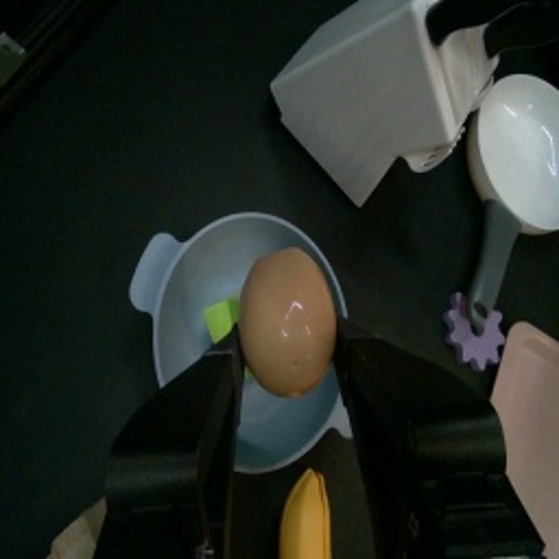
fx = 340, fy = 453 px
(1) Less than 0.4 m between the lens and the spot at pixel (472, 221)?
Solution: yes
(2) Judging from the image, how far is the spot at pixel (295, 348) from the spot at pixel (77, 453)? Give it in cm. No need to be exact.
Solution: Around 19 cm, point to point.
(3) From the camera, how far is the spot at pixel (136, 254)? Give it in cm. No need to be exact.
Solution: Close to 25 cm.
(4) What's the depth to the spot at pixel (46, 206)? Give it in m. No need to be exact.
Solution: Looks like 0.24 m.
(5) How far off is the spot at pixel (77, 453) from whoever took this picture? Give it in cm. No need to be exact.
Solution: About 22 cm from the camera.
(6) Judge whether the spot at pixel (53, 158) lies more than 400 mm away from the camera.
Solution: no
